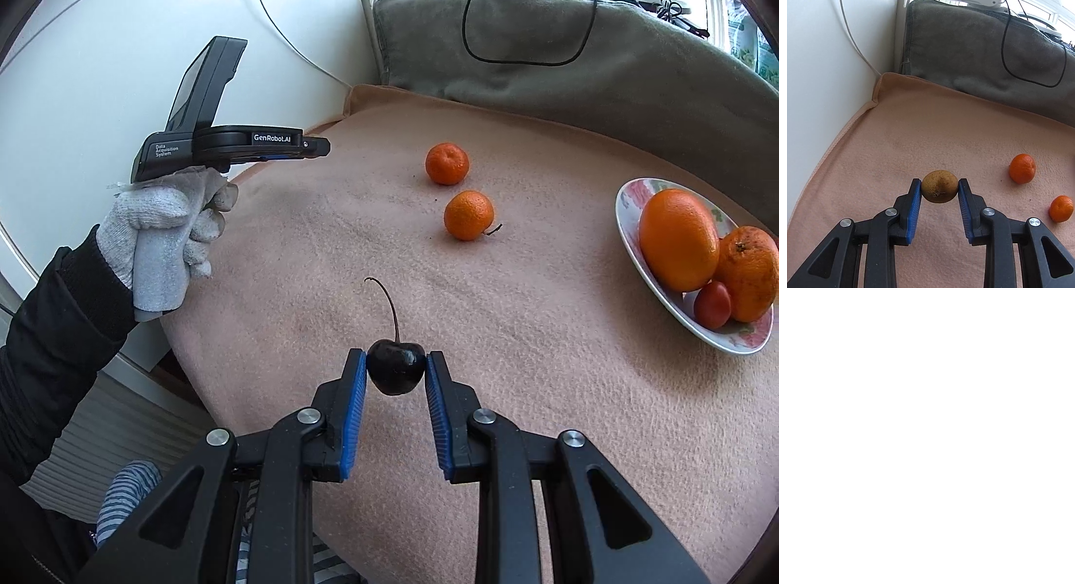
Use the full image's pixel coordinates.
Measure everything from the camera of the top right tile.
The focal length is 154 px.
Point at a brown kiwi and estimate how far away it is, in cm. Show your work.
Location: (939, 186)
Edges: (921, 186), (958, 186)
Size in pixels = 958 - 921 = 37 px
True size ~ 2.8 cm
Depth = focal length * true size / size in pixels = 154 * 2.8 / 37 = 11.7 cm
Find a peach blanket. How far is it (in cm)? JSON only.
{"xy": [918, 132], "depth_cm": 22.8}
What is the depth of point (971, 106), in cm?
29.6
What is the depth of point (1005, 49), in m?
0.227
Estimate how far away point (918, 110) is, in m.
0.264
